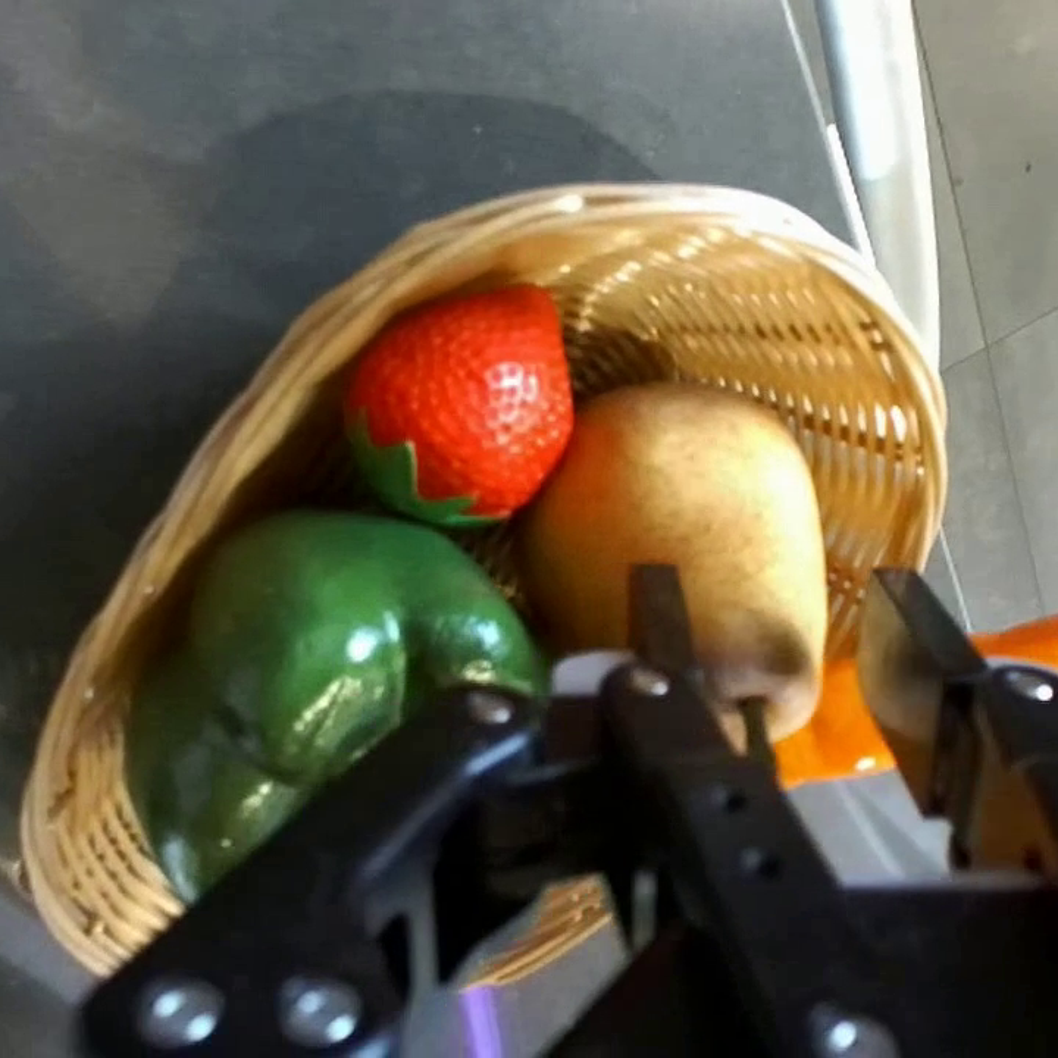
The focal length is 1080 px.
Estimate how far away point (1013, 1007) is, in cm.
8.2
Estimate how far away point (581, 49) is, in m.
0.211
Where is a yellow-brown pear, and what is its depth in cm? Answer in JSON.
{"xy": [682, 492], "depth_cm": 19.6}
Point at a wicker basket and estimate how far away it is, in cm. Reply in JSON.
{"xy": [869, 368], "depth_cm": 20.5}
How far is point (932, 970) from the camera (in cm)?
8.6
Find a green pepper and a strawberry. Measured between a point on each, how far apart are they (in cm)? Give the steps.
Green pepper: at (309, 661), depth ~ 17.5 cm
Strawberry: at (470, 396), depth ~ 19.0 cm
Difference in the image plane ~ 5.1 cm
Depth difference = 19.0 - 17.5 = 1.5 cm
Distance = sqrt(difference in the image plane**2 + depth difference**2) = sqrt(5.1**2 + 1.5**2) = 5.3 cm
